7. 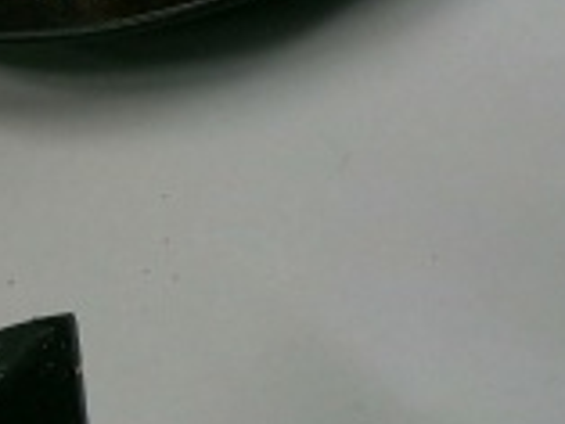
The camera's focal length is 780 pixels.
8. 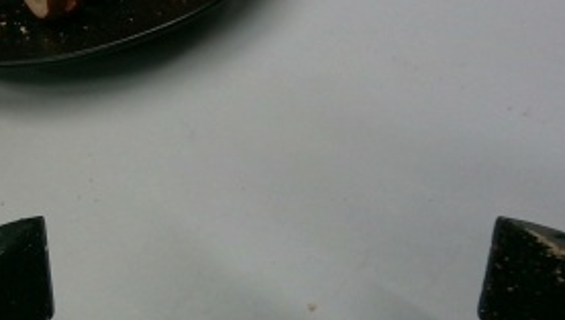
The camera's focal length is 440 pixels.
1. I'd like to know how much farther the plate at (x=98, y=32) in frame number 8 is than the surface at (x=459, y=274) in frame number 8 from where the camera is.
5 cm.
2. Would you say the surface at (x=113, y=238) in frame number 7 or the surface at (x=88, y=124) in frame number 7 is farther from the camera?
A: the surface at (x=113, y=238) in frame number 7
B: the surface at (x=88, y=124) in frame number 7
B
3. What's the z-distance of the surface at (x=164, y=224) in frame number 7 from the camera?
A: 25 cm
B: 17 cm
B
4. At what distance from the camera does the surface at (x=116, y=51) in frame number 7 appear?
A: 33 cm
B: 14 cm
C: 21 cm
C
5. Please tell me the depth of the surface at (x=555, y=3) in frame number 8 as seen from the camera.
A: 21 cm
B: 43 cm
A
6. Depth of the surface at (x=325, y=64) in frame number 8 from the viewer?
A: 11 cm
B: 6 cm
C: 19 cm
C
